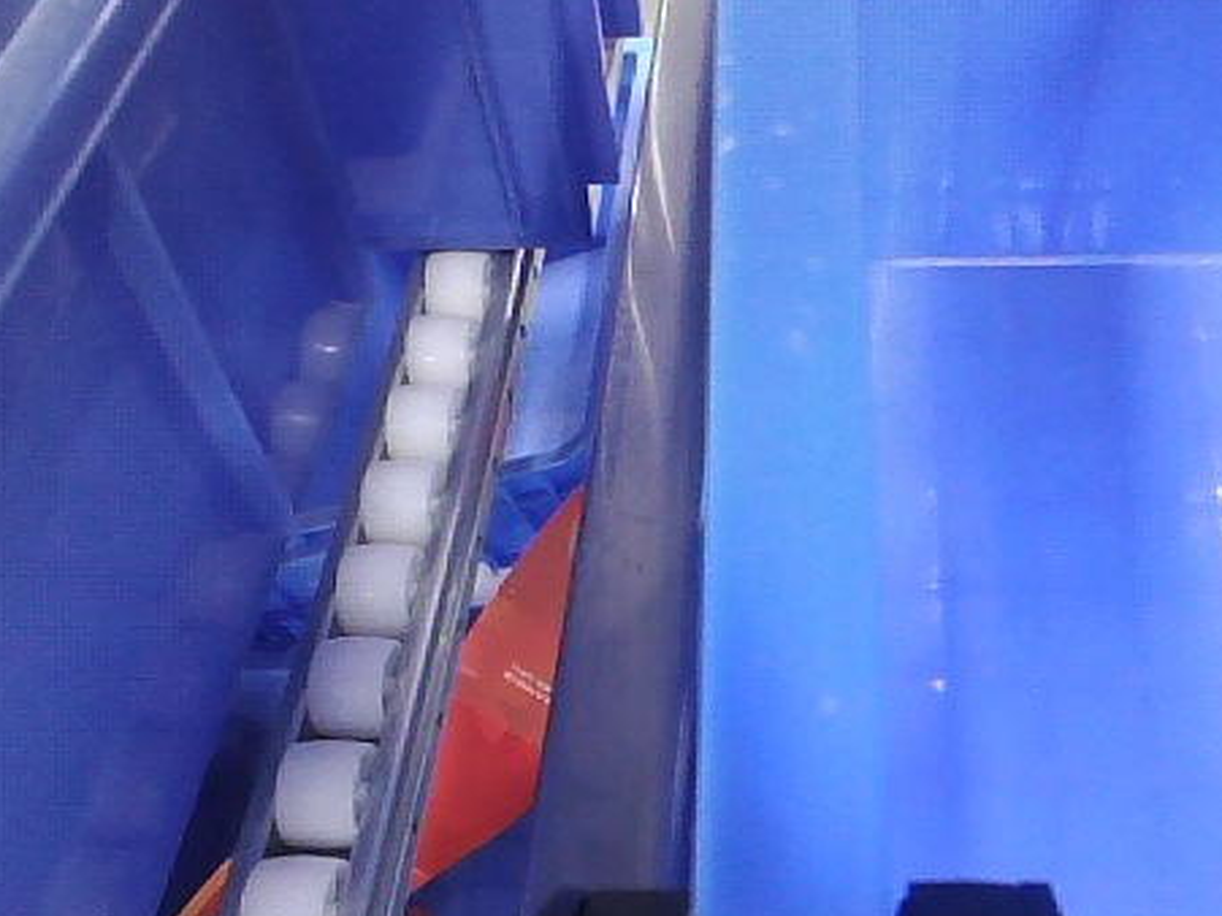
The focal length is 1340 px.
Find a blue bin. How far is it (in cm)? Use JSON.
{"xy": [1161, 676], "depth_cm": 28.4}
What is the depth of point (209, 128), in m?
0.343
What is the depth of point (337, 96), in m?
0.419
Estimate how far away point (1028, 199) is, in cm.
32.0
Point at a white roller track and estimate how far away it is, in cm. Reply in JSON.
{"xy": [350, 703], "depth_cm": 40.6}
